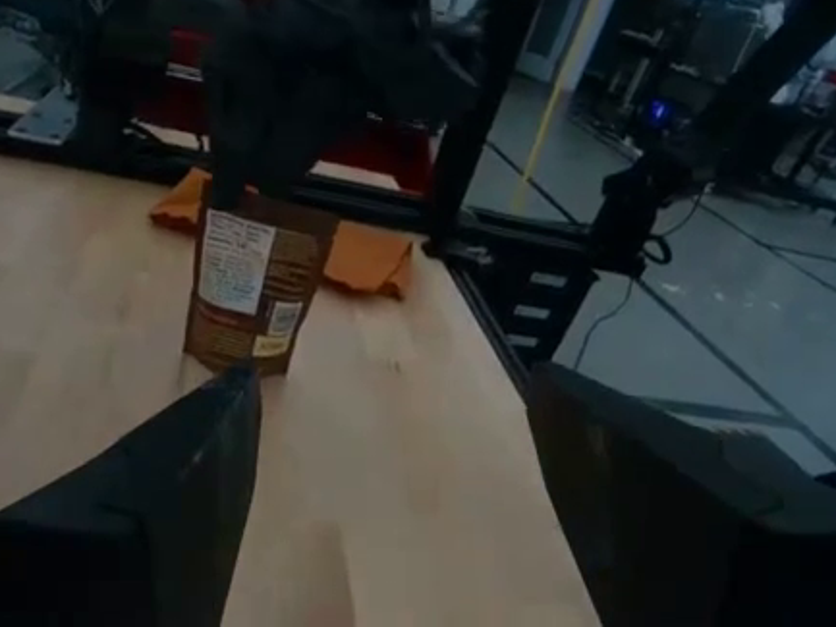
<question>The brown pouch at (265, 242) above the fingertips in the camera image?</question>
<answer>Yes.</answer>
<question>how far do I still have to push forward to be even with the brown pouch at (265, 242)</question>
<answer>The gripper's remaining advance to be level with the brown pouch at (265, 242) is 25.1 cm.</answer>
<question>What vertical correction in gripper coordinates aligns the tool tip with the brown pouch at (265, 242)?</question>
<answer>In the gripper frame, the vertical correction needed to align with the brown pouch at (265, 242) is 4.4 cm down.</answer>
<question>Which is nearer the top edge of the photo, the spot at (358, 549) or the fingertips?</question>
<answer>The fingertips are nearer the top of the photo than the spot at (358, 549).</answer>
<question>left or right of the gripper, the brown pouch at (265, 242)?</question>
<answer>To bring the tool in line with the brown pouch at (265, 242), nudge it left.</answer>
